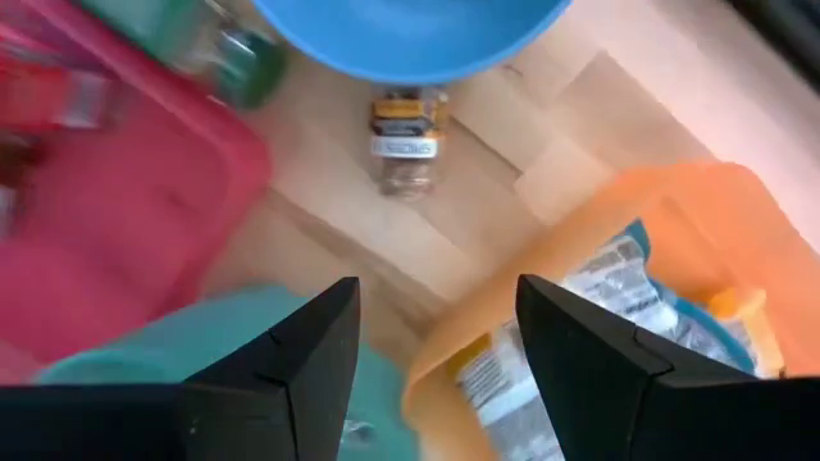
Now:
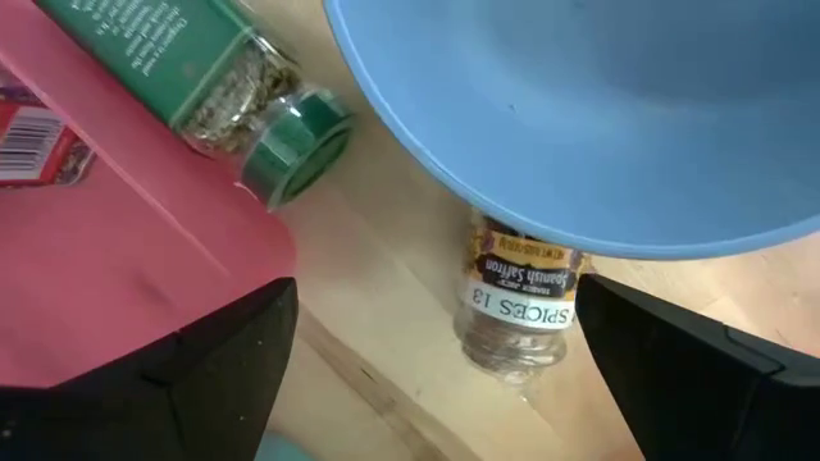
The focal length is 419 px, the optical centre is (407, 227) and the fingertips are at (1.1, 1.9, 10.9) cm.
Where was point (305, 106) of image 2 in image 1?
[247, 40]
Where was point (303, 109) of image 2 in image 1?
[245, 42]
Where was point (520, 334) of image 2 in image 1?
[405, 165]
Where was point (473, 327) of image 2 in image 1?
[381, 171]
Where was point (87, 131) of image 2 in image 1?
[124, 67]
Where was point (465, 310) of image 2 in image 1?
[373, 160]
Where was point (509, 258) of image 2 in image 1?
[385, 115]
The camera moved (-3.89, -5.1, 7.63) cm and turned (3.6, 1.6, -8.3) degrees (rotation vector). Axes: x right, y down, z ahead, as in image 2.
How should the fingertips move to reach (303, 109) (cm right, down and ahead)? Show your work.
Match in image 1: (245, 42)
Lens distortion: small
Without the rotation = (245, 42) rotated by (-3.6, -1.6, 8.3) degrees = (262, 49)
Disparity in y = 49 - 109 = -60 px
Pixels from centre = 49 - 227 = -178 px
Depth = (focal length * move down - pixels from centre * move ahead) / disparity = (419 * (-5.1) - (-178) * 7.63) / (-60) = (-2136.9 - (-1358.14)) / (-60) = -778.76 / (-60) = 13.0 cm
Right of the camera = (x - centre x) * depth / focal length = (303 - 407) * 13.0 / 419 = -3.2 cm
Down from the camera = (y - centre y) * depth / focal length = (109 - 227) * 13.0 / 419 = -3.7 cm
From the fingertips = (right, down, depth) - fingertips = (-3.2, -3.7, 13.0) - (1.1, 1.9, 10.9) = (-4.3, -5.6, 2.1) cm
Would closing now pinch that exact spot? no
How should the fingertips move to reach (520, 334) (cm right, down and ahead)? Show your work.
Match in image 1: (405, 165)
Lens distortion: small
Without the rotation = (405, 165) rotated by (-3.6, -1.6, 8.3) degrees = (400, 191)
Disparity in y = 191 - 334 = -143 px
Pixels from centre = 191 - 227 = -36 px
Depth = (focal length * move down - pixels from centre * move ahead) / disparity = (419 * (-5.1) - (-36) * 7.63) / (-143) = (-2136.9 - (-274.68)) / (-143) = -1862.22 / (-143) = 13.0 cm
Right of the camera = (x - centre x) * depth / focal length = (520 - 407) * 13.0 / 419 = 3.5 cm
Down from the camera = (y - centre y) * depth / focal length = (334 - 227) * 13.0 / 419 = 3.3 cm
From the fingertips = (right, down, depth) - fingertips = (3.5, 3.3, 13.0) - (1.1, 1.9, 10.9) = (2.4, 1.4, 2.1) cm
Would closing now pinch that exact spot? no
